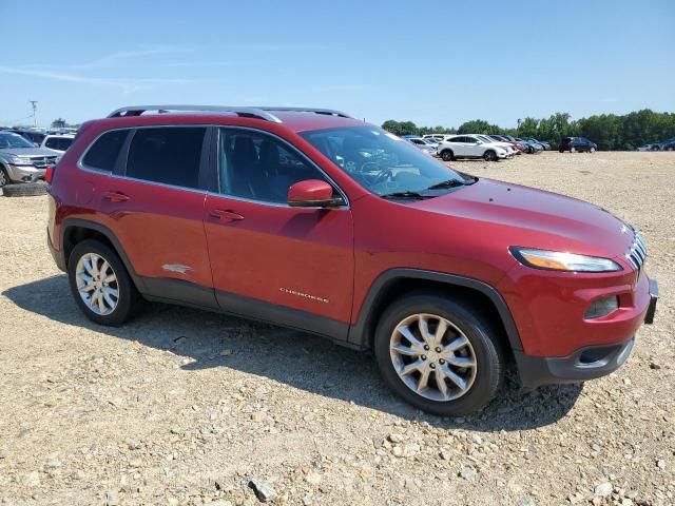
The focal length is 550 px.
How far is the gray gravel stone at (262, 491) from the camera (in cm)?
270.9
